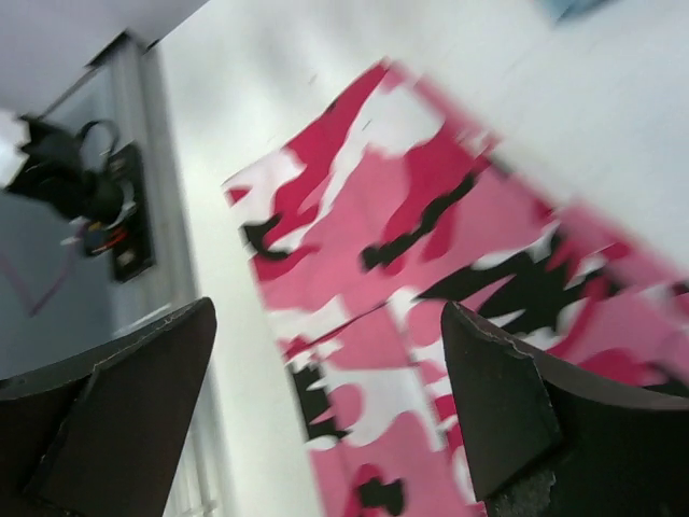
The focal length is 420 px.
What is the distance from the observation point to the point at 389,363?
0.33 meters

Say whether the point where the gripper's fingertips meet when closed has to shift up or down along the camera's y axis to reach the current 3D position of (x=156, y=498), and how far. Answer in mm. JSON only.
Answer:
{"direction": "down", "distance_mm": 43}

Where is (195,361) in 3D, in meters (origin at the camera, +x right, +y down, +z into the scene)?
(-0.047, 0.030, 0.132)

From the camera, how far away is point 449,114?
0.38 m

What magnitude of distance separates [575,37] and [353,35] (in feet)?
0.73

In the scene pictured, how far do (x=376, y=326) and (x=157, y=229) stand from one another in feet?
1.10

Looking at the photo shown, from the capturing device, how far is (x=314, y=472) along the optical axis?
1.106 ft

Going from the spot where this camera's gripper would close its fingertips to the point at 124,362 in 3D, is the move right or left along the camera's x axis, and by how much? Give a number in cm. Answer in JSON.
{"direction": "left", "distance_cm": 4.1}

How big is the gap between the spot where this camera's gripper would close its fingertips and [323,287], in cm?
23.7

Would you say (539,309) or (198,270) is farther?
(198,270)

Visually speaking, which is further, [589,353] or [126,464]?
[589,353]

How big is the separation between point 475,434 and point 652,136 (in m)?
0.30

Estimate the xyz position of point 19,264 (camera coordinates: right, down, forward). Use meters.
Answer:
(-0.516, -0.001, 0.661)

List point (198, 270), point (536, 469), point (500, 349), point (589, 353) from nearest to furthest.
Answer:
point (536, 469) < point (500, 349) < point (589, 353) < point (198, 270)

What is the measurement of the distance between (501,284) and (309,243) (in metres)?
0.18

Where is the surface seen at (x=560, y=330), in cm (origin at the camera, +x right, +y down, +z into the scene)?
(14.5, 4.4, 28.2)

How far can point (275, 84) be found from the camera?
1.633 feet

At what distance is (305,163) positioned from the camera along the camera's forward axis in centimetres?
44.1

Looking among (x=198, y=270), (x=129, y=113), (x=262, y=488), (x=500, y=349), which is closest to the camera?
(x=500, y=349)

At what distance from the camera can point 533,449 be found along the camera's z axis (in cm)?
8.1

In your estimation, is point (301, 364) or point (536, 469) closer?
point (536, 469)

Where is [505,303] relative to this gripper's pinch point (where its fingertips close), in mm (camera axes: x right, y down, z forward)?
(122, 11, 152)

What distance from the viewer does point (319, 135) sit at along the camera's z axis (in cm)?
44.1

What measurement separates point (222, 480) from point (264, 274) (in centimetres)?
20.2

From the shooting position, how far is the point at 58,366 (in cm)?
8.7

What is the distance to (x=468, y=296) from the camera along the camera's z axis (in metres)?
0.32

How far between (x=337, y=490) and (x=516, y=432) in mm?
271
